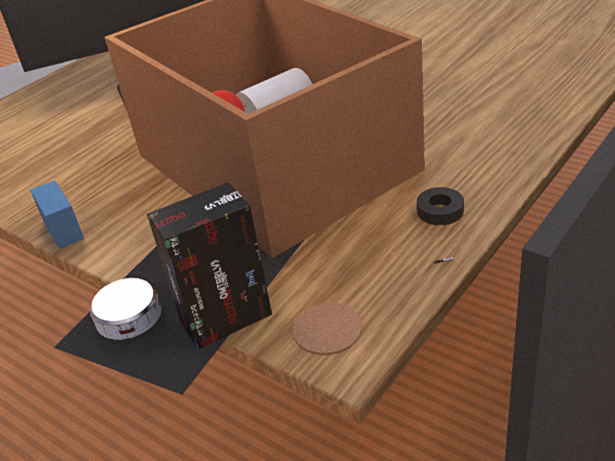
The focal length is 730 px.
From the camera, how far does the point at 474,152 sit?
46.23 inches

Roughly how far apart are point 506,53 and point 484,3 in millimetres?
272

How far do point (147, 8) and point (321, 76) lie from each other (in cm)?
38.1

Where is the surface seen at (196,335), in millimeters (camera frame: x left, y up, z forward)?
(134, -127, 883)

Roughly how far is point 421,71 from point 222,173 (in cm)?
32.1

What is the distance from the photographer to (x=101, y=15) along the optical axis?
4.428 ft

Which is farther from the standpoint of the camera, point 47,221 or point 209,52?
point 209,52

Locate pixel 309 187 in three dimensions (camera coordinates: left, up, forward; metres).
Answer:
(-0.003, 0.059, 1.005)

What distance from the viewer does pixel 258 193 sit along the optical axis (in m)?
0.955

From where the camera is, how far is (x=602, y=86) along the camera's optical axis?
4.246 feet

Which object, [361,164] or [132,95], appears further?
[132,95]

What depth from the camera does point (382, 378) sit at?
82.8cm

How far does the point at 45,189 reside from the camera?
111.5 centimetres

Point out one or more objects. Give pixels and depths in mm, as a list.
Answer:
- coaster (327, 328): 894 mm
- can (126, 309): 918 mm
- box (211, 263): 839 mm

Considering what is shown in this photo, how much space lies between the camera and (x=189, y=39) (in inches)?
48.64

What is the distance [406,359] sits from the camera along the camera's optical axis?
867 millimetres

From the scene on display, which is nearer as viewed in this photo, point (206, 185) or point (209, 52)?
point (206, 185)

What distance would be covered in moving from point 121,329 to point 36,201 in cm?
30.1
